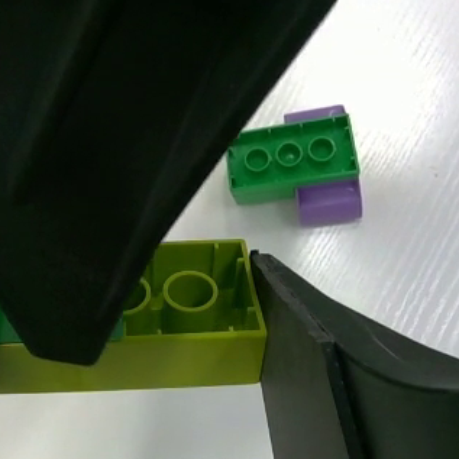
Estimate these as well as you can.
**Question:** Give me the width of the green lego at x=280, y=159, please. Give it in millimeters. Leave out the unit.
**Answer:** 33

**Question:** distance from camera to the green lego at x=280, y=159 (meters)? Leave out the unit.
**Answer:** 0.285

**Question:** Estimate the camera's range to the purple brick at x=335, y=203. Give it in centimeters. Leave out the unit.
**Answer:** 28.4

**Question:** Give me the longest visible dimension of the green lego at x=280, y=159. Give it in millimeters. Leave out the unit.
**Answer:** 64

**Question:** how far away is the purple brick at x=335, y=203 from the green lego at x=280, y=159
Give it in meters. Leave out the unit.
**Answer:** 0.035

